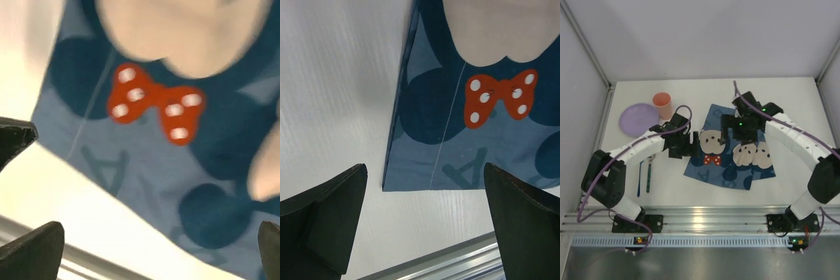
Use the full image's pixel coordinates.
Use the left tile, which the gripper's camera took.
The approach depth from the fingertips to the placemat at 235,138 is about 111 millimeters.
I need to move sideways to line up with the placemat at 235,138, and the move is 57 millimeters right.
